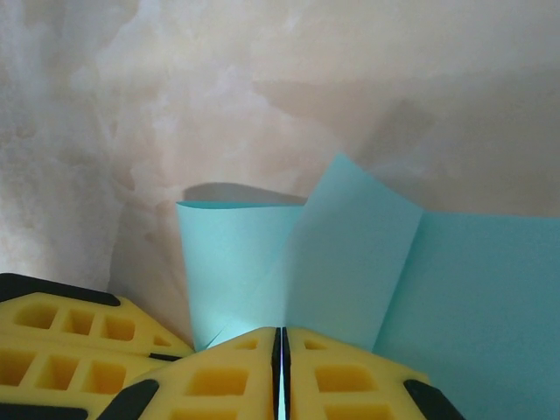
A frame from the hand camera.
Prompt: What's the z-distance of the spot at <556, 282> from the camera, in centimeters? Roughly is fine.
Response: around 6 centimeters

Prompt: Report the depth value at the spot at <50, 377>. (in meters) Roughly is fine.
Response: around 0.09 meters

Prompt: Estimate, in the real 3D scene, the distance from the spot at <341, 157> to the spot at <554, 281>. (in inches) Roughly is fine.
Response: around 2 inches

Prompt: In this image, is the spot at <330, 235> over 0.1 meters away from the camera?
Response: no

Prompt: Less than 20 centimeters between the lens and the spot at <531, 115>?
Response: yes

